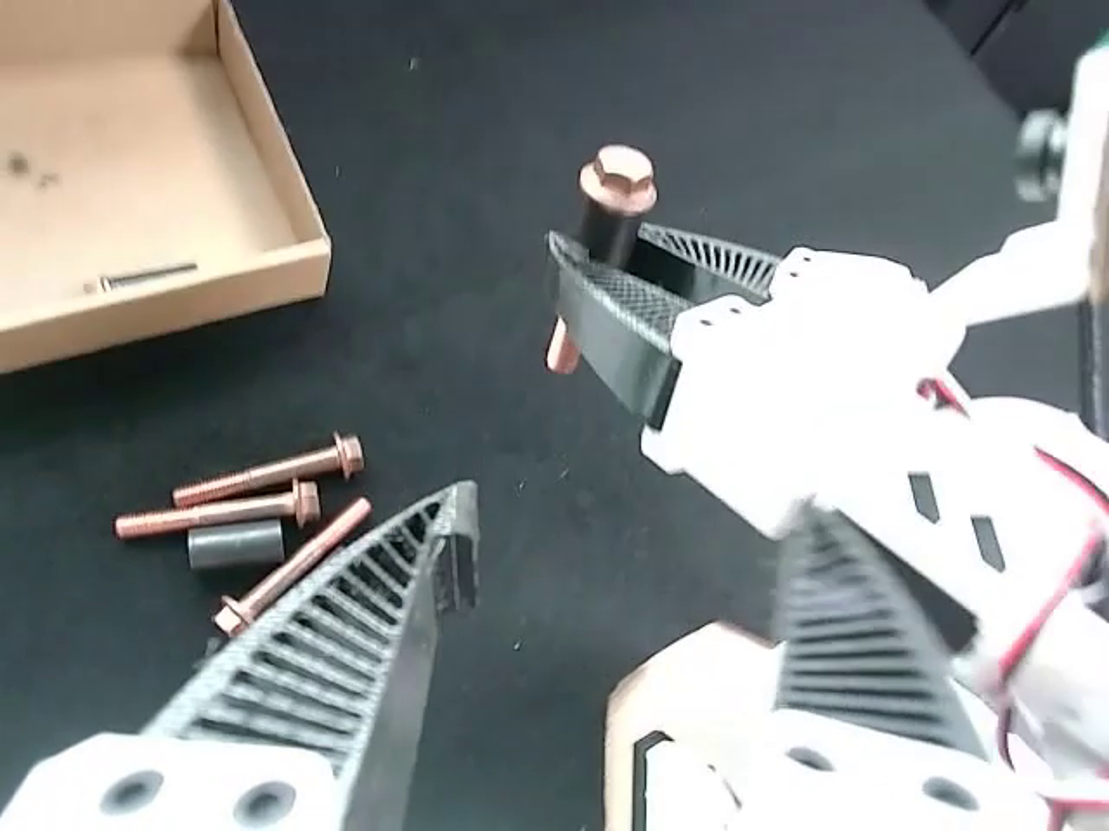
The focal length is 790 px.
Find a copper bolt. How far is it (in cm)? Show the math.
Location: (233, 613)
Endpoints: (219, 627), (361, 498)
Apparent size = √((361 - 219)² + (627 - 498)²) = 192 px
True size ≈ 7.9 cm
Depth = focal length · true size / apparent size = 790 · 7.9 / 192 = 32.5 cm
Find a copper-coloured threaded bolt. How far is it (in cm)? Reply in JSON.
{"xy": [298, 502], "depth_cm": 35.0}
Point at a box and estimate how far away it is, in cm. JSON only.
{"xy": [160, 215], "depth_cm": 38.6}
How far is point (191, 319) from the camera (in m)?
0.37
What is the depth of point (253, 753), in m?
0.07
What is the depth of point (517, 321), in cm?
43.3
